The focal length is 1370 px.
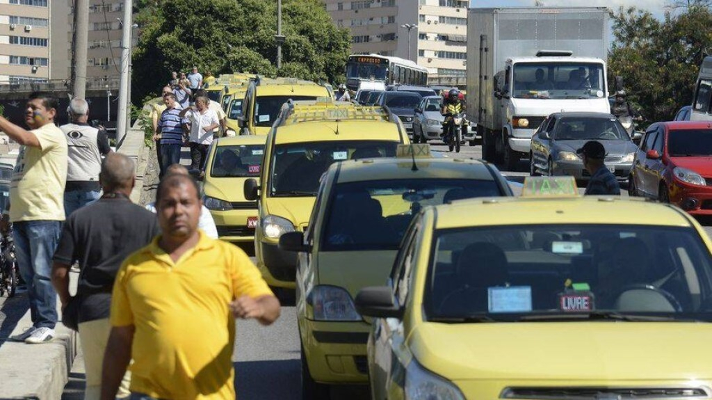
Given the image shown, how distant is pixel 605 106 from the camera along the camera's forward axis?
29625mm

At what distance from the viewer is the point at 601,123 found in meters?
27.0

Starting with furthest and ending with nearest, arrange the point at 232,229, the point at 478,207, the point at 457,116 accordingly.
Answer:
the point at 457,116
the point at 232,229
the point at 478,207

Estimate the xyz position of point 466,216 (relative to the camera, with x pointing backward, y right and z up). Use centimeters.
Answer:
(-651, 52, -8)

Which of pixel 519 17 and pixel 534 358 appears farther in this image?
pixel 519 17

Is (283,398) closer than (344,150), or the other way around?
(283,398)

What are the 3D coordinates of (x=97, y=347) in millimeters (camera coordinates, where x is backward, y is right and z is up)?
(-6598, -1244, -710)

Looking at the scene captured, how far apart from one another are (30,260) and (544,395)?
5161mm

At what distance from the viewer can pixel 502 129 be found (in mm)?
31672

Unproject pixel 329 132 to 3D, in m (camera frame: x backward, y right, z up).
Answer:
(-14.01, -0.27, 0.69)

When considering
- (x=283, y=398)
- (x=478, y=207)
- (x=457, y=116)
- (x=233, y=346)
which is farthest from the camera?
(x=457, y=116)

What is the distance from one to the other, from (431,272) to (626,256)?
922 millimetres

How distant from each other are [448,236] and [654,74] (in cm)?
5760

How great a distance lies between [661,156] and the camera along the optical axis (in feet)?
68.2

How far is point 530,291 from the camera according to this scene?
6133 mm

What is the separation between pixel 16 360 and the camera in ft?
27.8

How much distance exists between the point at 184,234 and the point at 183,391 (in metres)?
0.59

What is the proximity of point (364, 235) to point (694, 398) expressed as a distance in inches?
168

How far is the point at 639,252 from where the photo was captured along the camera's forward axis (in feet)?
20.9

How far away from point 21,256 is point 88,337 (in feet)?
9.88

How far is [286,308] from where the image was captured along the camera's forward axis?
1270cm

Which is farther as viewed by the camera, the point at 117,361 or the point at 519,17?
the point at 519,17

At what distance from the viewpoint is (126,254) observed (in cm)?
662
